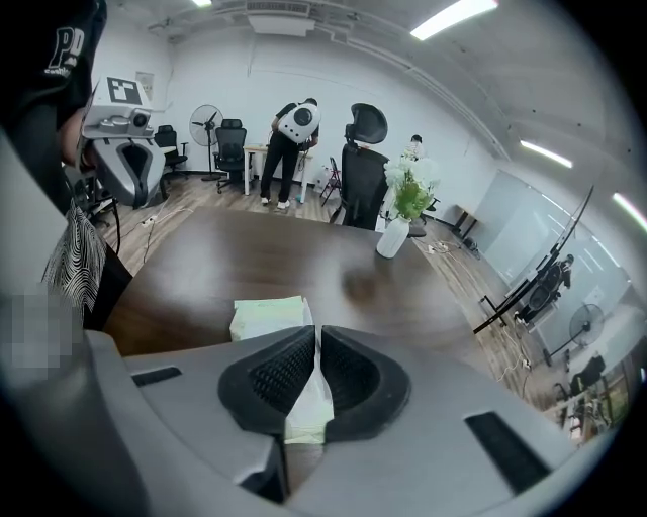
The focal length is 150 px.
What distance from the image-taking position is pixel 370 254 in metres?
0.43

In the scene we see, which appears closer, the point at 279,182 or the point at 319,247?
the point at 319,247

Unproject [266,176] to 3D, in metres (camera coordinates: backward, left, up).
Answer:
(-1.856, 0.739, 1.040)

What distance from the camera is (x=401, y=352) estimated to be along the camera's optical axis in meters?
0.06

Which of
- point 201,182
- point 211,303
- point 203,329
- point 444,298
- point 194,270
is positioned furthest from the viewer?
point 201,182

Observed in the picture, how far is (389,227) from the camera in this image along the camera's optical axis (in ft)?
1.33

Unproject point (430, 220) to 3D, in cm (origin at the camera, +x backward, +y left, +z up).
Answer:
(-364.9, -300.6, 91.0)

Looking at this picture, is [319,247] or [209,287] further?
[319,247]

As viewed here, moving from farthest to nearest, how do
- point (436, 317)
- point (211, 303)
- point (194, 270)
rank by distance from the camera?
point (436, 317) → point (194, 270) → point (211, 303)

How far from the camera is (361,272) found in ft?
1.20

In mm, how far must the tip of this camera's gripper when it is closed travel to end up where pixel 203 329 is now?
201

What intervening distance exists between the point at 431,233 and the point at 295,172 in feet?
10.60

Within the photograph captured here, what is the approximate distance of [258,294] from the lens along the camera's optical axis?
0.847 ft

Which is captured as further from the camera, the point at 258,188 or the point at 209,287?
the point at 258,188

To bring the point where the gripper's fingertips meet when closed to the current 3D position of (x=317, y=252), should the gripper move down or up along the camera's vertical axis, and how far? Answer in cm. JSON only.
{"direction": "up", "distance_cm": 5.4}

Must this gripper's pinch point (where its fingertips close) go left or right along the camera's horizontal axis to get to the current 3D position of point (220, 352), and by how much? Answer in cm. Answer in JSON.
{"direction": "left", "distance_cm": 4.1}

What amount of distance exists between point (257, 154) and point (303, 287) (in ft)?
10.74

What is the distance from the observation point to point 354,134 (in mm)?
637

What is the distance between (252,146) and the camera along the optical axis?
2016mm

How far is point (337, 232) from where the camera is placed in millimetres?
479

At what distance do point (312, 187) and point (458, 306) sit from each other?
3.25m

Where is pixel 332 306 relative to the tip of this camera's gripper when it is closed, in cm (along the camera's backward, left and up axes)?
(-16.8, -2.7, -4.6)

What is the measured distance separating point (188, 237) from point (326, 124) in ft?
10.01

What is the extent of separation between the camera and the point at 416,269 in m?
0.43

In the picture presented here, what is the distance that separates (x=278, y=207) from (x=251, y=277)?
6.811ft

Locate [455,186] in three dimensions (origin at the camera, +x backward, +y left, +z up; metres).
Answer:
(-2.969, -3.432, 1.725)

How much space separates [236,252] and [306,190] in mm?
2996
